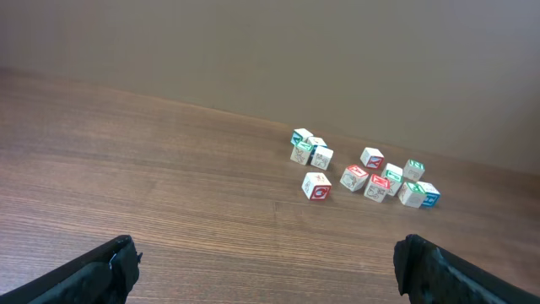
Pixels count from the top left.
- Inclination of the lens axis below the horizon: 29 deg
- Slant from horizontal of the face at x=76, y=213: 0 deg
